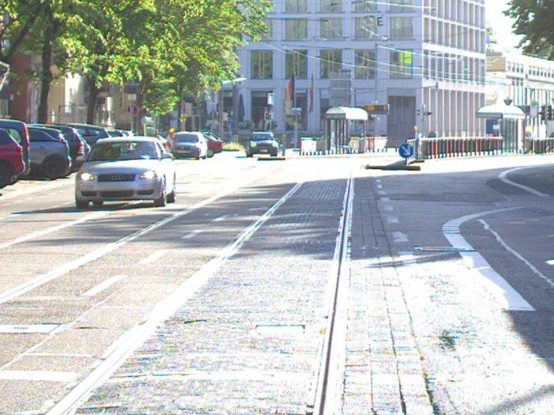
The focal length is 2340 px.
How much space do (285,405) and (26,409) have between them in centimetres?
138

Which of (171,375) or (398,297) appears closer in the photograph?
(171,375)

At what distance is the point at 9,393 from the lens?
13.2 metres

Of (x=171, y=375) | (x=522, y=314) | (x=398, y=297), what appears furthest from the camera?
(x=398, y=297)

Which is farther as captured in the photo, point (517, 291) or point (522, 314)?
point (517, 291)

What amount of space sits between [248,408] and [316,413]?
382mm

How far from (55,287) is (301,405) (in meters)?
9.26

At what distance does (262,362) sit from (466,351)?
1.57 m

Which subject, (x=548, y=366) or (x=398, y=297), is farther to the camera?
(x=398, y=297)

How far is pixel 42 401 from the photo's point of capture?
42.2 ft

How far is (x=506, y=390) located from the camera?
13.4 meters

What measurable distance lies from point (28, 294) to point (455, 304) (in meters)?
3.78

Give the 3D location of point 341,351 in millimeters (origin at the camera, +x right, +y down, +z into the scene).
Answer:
(432, 963, 15727)

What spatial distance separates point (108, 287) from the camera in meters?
21.6

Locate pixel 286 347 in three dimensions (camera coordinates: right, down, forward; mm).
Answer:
(65, 937, 15789)

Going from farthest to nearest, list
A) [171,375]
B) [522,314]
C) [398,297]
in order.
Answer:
1. [398,297]
2. [522,314]
3. [171,375]

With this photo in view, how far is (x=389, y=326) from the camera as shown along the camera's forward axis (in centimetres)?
1763

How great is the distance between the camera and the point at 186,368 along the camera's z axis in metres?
14.5

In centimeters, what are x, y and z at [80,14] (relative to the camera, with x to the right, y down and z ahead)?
(-666, -648, 7935)

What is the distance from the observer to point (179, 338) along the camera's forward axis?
657 inches

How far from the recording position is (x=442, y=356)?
15290 mm

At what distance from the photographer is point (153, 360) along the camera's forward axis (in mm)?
15032

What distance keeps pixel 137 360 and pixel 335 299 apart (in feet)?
17.2
